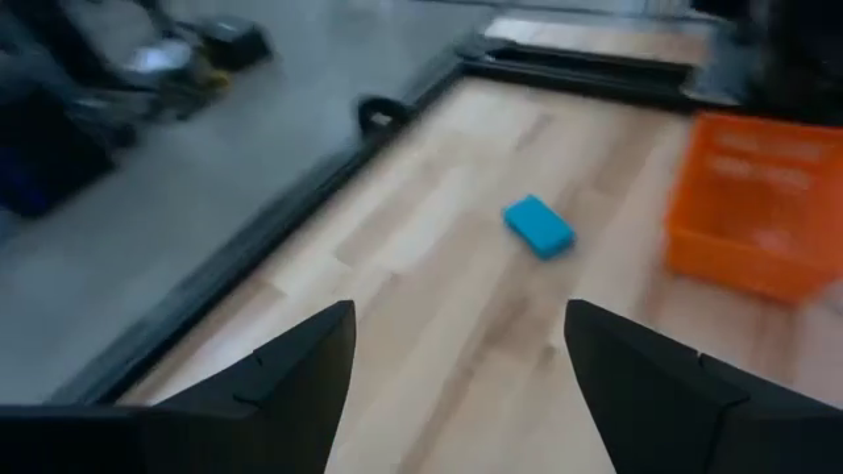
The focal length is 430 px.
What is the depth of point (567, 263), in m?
0.365
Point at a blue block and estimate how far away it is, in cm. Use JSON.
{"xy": [531, 217], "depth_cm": 38.9}
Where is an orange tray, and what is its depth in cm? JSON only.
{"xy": [756, 206], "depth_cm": 36.8}
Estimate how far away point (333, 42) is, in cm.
305.5
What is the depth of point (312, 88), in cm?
265.8
